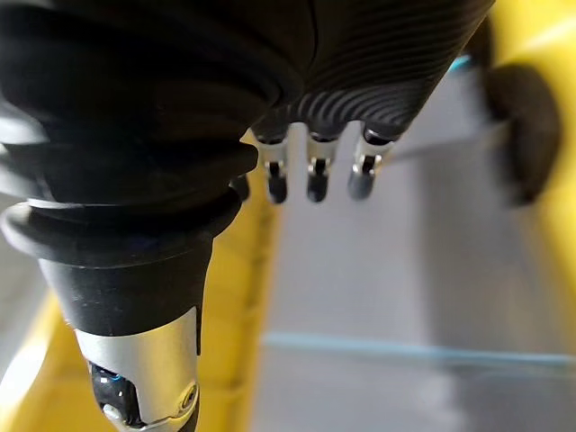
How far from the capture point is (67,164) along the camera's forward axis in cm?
4.6

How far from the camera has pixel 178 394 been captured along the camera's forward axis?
8.8cm

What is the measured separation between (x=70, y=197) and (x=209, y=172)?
25 millimetres

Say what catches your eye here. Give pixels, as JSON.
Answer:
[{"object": "dark housing", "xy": [522, 130]}]

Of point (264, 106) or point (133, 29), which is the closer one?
point (133, 29)

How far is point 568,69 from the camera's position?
26.5 cm

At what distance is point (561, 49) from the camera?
0.266 m

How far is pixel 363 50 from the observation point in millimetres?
66

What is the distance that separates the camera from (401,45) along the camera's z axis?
6.5 centimetres

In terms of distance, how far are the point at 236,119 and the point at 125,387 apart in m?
0.082

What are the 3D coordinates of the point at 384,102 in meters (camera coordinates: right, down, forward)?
(0.033, -0.040, 0.086)

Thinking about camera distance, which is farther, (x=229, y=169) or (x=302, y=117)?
(x=302, y=117)

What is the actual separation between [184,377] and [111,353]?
0.085ft

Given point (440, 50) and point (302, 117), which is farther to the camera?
point (302, 117)

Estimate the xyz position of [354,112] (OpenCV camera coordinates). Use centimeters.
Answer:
(2.5, -3.9, 9.3)

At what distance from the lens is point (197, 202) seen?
0.063 m

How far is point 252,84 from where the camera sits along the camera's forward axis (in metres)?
0.061
